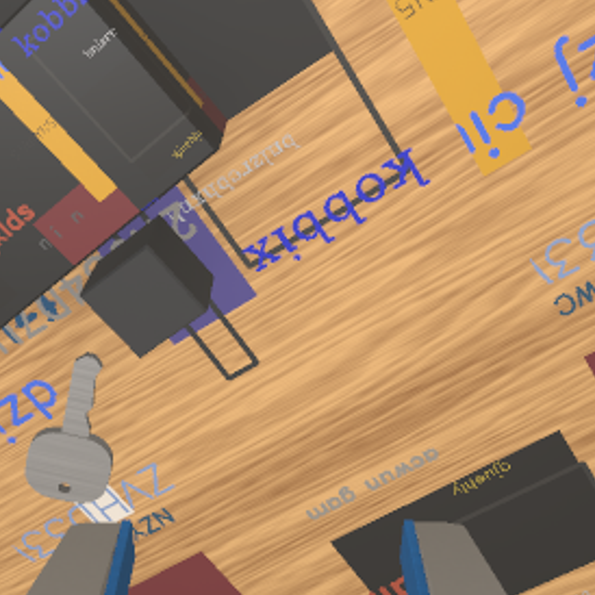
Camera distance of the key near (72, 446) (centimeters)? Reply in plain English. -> Along the camera's viewing axis, the key near (72, 446) is 24.0 centimeters out.
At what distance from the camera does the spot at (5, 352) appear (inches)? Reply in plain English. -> The range from the camera to the spot at (5, 352) is 9.0 inches.
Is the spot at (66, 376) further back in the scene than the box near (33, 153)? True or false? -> True.
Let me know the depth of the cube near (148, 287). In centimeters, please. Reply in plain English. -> Relative to the camera, the cube near (148, 287) sits at a depth of 19.6 centimeters.
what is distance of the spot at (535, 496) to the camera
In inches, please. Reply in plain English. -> The z-distance from the camera to the spot at (535, 496) is 10.0 inches.
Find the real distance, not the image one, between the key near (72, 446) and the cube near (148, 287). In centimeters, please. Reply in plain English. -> A straight line from the key near (72, 446) to the cube near (148, 287) would be 7.3 centimeters long.
